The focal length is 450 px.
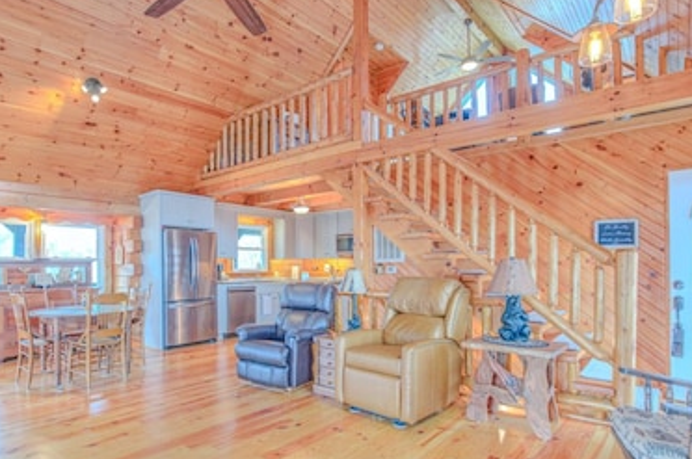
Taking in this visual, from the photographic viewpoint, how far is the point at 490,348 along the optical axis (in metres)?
3.34

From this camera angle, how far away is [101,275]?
6.42 meters

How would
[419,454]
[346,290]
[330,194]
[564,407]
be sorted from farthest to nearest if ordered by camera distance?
[330,194]
[346,290]
[564,407]
[419,454]

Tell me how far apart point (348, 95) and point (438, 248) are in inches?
87.3

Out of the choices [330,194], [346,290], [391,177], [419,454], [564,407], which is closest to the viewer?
[419,454]

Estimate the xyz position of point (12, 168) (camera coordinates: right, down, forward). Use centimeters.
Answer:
(-400, -72, 515)

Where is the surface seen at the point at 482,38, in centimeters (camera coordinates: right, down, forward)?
(239, -340, 873)

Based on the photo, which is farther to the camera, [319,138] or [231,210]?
[231,210]

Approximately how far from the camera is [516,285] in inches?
126

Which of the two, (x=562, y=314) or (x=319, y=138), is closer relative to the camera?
(x=562, y=314)

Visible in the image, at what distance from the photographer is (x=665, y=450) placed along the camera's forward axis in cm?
188

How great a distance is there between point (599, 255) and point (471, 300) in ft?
3.29

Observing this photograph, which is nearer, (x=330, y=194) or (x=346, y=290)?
(x=346, y=290)

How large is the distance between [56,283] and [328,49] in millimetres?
4812

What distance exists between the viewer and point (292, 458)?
263 centimetres

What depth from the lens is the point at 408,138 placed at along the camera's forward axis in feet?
15.9

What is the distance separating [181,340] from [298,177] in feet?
9.16

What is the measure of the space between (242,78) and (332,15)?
1.46m

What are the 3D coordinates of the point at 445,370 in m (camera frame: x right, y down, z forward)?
(0.74, 1.10, 3.50)

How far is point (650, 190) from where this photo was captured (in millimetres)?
4830

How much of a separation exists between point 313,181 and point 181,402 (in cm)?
333

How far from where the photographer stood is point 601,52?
2979 millimetres

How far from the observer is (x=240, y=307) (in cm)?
709
